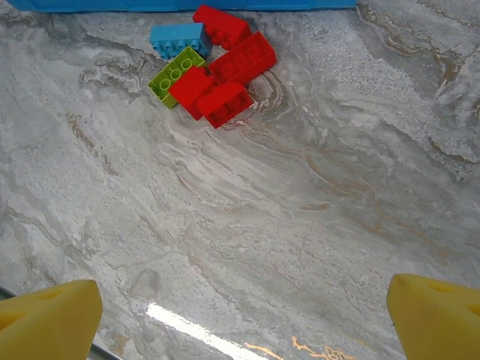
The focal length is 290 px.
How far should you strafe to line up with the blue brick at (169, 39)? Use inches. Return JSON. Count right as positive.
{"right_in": -3.1}
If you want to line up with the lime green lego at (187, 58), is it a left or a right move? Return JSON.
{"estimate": "left"}
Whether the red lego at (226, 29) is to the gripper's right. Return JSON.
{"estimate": false}
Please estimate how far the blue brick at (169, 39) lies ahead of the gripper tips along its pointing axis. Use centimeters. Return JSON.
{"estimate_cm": 28.3}
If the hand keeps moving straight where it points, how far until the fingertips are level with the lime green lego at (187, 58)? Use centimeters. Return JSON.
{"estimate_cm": 28.3}
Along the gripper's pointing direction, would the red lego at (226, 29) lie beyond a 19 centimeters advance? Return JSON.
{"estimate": true}
